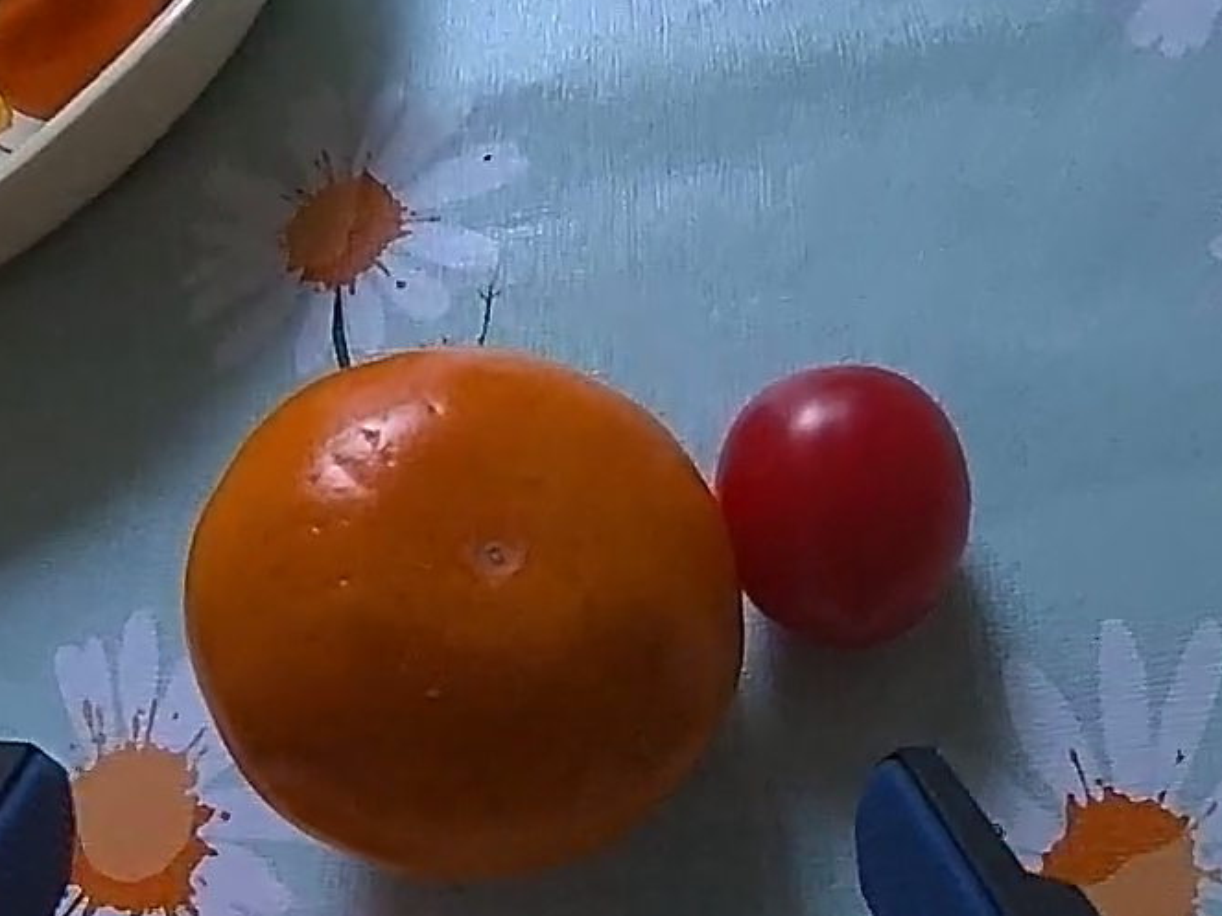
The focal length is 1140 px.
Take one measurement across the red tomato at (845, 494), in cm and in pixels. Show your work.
Real size ≈ 3.3 cm
Edges: (809, 369), (887, 641)
Size in the image = √((887 − 809)² + (641 − 369)²) = 283 px
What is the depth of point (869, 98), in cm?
16.9
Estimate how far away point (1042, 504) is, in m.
0.14
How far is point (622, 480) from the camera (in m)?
0.11
